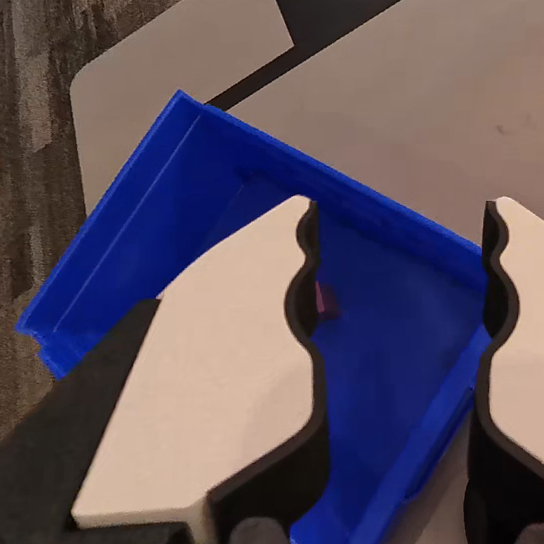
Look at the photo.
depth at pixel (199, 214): 502 mm.
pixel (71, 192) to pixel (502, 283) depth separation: 1817 mm.
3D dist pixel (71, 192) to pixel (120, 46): 1300 mm.
